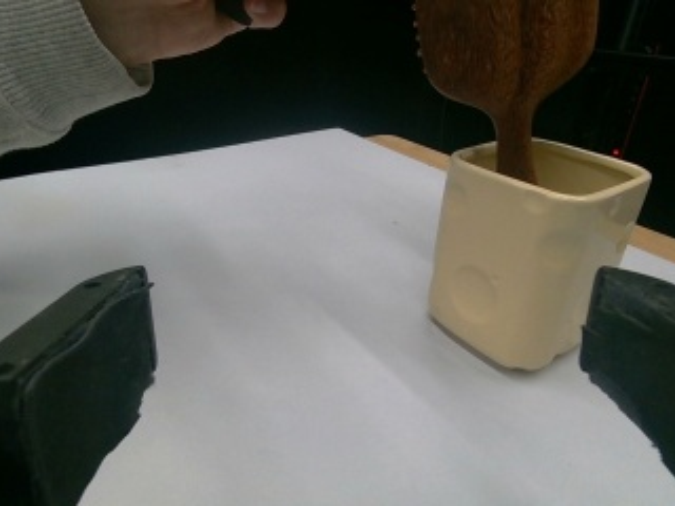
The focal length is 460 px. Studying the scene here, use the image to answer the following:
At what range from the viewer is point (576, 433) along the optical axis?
0.228 meters

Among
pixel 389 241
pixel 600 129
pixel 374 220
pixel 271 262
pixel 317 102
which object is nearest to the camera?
pixel 271 262

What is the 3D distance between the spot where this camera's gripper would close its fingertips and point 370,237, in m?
0.292

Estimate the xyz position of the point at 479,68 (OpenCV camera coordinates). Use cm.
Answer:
(6.9, -8.9, 22.2)

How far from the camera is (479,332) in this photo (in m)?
0.260

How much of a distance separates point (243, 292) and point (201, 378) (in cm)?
8.5

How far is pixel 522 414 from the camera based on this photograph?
237 millimetres

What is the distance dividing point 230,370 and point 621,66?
46.65 inches

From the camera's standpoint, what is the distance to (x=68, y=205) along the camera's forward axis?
0.440 metres

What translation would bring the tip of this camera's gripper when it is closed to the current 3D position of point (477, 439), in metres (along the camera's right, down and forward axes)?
(0.061, 0.084, 0.110)

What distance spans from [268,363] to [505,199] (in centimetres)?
15.5

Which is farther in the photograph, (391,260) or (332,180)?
(332,180)

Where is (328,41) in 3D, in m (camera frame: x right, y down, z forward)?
(-0.027, -0.573, 1.235)

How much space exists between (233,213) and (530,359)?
0.293m

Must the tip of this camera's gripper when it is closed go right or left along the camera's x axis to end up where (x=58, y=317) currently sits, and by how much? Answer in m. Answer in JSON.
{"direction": "left", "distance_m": 0.049}

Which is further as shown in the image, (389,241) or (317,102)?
(317,102)

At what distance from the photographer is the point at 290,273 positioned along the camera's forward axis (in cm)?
34.9

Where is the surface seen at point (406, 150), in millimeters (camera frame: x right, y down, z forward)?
(98, -148, 664)

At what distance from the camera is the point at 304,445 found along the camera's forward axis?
0.711 feet

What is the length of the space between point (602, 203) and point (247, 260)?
24.7 centimetres

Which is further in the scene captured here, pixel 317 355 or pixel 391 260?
pixel 391 260

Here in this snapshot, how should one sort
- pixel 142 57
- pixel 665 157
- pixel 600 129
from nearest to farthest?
pixel 142 57 < pixel 665 157 < pixel 600 129

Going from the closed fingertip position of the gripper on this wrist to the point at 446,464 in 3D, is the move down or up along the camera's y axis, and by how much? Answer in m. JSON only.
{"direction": "down", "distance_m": 0.091}

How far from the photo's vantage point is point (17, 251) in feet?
1.190

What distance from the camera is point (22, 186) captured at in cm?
47.5

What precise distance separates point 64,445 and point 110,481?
0.540 feet

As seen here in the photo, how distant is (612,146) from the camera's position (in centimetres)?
189.1
